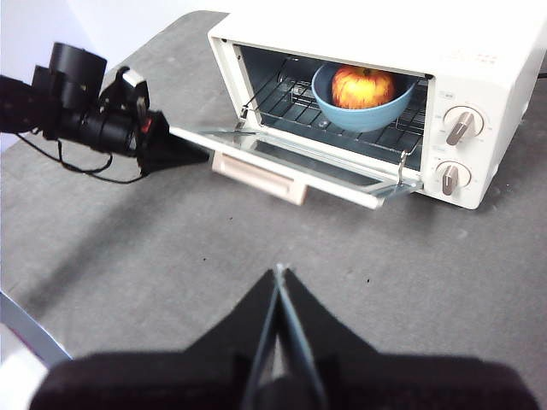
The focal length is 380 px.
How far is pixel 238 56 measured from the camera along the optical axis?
0.505m

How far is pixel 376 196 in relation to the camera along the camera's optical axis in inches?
16.25

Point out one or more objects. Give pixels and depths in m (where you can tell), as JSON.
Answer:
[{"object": "wire rack", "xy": [291, 92]}, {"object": "apple", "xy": [363, 87], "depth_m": 0.438}, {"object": "blue bowl", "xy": [361, 112], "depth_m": 0.432}]

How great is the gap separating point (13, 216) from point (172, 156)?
328 millimetres

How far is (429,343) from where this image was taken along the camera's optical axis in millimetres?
403

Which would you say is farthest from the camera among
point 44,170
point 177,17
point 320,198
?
point 177,17

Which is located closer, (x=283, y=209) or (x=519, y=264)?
(x=519, y=264)

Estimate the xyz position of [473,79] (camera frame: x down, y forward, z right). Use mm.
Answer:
(-109, 340, 169)

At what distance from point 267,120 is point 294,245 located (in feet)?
0.679

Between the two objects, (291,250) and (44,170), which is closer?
(291,250)

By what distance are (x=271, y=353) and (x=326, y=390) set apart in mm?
42

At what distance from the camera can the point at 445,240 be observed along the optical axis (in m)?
0.473

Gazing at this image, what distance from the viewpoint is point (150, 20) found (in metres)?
0.994

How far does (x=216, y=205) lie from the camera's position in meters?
0.588

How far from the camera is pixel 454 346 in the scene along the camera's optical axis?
15.62 inches

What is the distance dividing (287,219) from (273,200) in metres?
0.043

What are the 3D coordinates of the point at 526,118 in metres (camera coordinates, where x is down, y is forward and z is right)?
(-0.127, 0.572, 0.364)

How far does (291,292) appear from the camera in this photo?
0.109m
